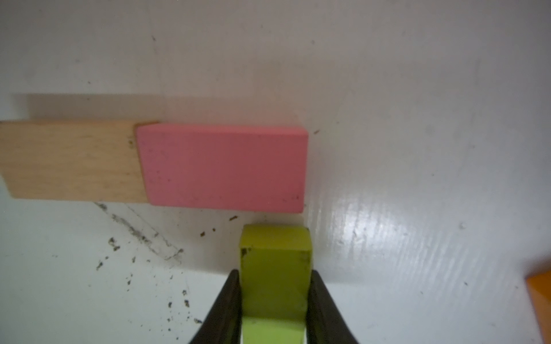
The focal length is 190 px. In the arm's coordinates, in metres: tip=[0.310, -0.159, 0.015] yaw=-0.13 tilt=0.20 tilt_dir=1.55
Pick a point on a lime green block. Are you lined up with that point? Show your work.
Lime green block: at (276, 253)
Going straight down, the gripper lands at: (275, 279)
Error right in the picture ≈ 0.001 m
Error up in the picture ≈ 0.025 m
Picture right, in the arm's axes = (cos(yaw), sin(yaw)) = (cos(-0.13), sin(-0.13)) = (0.992, -0.130)
Picture up, in the arm's axes = (-sin(yaw), cos(yaw)) = (0.130, 0.992)
Move = error right × picture right + error up × picture up = 0.001 × (0.992, -0.130) + 0.025 × (0.130, 0.992) = (0.004, 0.025) m
Target = tip + move = (0.310, -0.159) + (0.004, 0.025) = (0.314, -0.134) m
Length of the move = √(0.004² + 0.025²) = 0.025 m
Lined up (within 0.02 m)? 0.025 ≥ 0.02, so no
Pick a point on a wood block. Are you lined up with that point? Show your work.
Wood block: at (69, 161)
Going straight down, the gripper lands at: (275, 279)
Error right in the picture ≈ -0.077 m
Error up in the picture ≈ 0.058 m
Picture right, in the arm's axes = (cos(yaw), sin(yaw)) = (cos(-0.13), sin(-0.13)) = (0.992, -0.130)
Picture up, in the arm's axes = (-sin(yaw), cos(yaw)) = (0.130, 0.992)
Move = error right × picture right + error up × picture up = -0.077 × (0.992, -0.130) + 0.058 × (0.130, 0.992) = (-0.069, 0.068) m
Target = tip + move = (0.310, -0.159) + (-0.069, 0.068) = (0.241, -0.091) m
Length of the move = √((-0.069)² + 0.068²) = 0.097 m
Lined up (within 0.02 m)? 0.097 ≥ 0.02, so no
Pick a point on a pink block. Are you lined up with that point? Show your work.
Pink block: at (223, 169)
Going straight down, the gripper lands at: (275, 279)
Error right in the picture ≈ -0.017 m
Error up in the picture ≈ 0.056 m
Picture right, in the arm's axes = (cos(yaw), sin(yaw)) = (cos(-0.13), sin(-0.13)) = (0.992, -0.130)
Picture up, in the arm's axes = (-sin(yaw), cos(yaw)) = (0.130, 0.992)
Move = error right × picture right + error up × picture up = -0.017 × (0.992, -0.130) + 0.056 × (0.130, 0.992) = (-0.010, 0.058) m
Target = tip + move = (0.310, -0.159) + (-0.010, 0.058) = (0.300, -0.101) m
Length of the move = √((-0.010)² + 0.058²) = 0.059 m
Lined up (within 0.02 m)? 0.059 ≥ 0.02, so no
